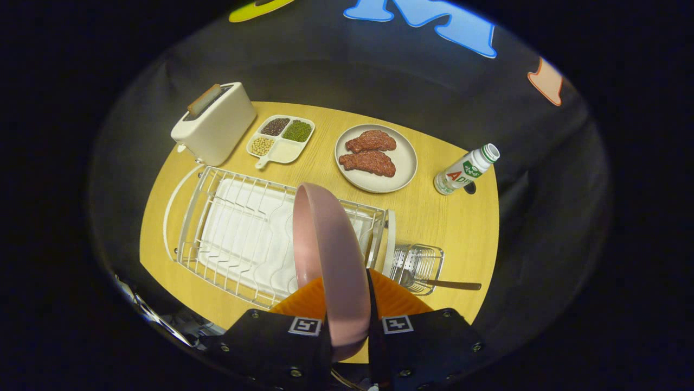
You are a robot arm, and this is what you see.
* **measured depth of the wooden table @ (461,222):** 39 cm
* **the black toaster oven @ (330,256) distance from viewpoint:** can't see any black toaster oven
* **distance from camera to the white toaster @ (214,125):** 27 cm
